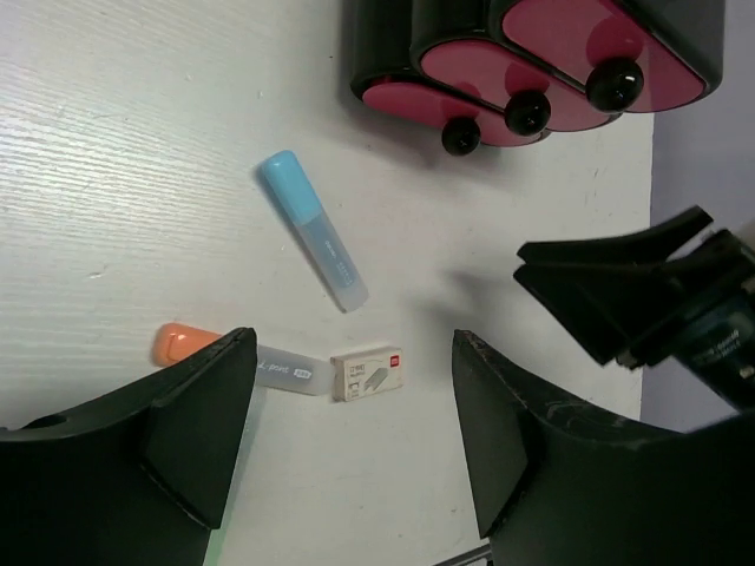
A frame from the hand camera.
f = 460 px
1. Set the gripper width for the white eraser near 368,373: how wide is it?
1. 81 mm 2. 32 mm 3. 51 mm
2
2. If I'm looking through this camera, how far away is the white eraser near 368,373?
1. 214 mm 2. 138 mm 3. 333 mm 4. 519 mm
3
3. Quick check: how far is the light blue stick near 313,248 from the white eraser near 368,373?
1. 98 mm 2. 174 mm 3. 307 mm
1
